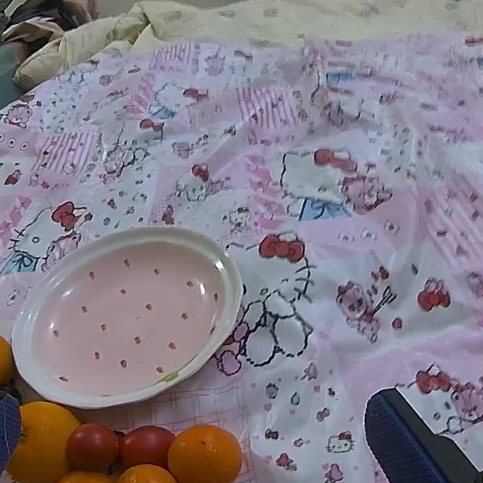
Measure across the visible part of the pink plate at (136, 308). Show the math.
True span ≈ 19.7 cm
Edge pixels: (18, 368), (235, 266)
Span in pixels = √((235 - 18)² + (368 - 266)²) = 240 px
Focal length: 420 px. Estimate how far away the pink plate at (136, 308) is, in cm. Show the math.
Depth = focal length · true span / span in pixels = 420 · 19.7 / 240 = 34.5 cm
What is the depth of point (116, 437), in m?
0.25
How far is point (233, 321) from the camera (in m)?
0.30
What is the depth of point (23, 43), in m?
0.88
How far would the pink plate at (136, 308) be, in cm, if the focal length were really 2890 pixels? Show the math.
Depth = focal length · true span / span in pixels = 2890 · 19.7 / 240 = 237.2 cm
